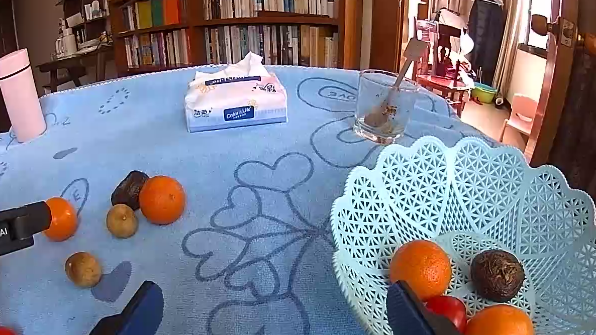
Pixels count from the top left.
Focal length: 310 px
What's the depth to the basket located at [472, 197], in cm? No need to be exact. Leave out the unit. 22
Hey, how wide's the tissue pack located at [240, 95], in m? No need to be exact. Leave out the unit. 0.12
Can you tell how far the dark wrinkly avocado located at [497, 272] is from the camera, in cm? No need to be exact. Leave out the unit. 15
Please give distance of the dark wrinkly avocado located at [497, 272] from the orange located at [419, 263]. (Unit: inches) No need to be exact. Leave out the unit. 2
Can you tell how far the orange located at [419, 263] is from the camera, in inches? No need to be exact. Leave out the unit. 6
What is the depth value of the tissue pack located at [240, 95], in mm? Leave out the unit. 360
